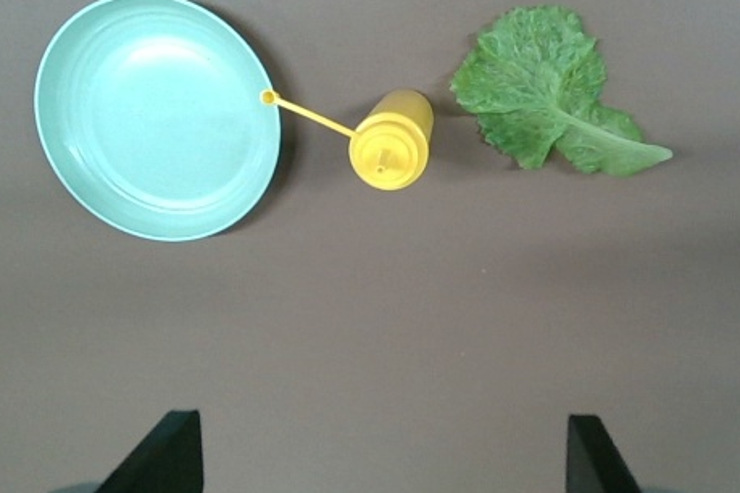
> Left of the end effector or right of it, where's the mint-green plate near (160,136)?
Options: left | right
left
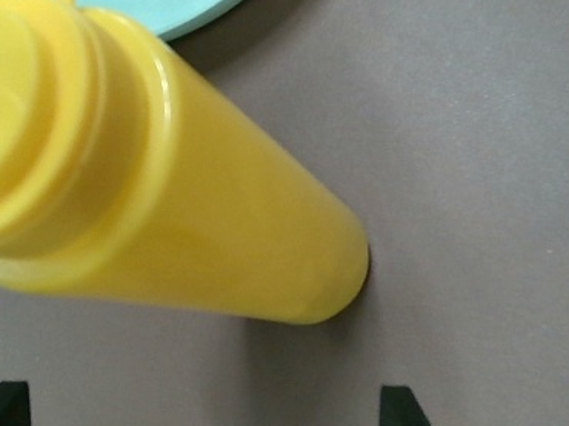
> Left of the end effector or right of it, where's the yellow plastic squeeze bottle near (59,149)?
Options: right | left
left
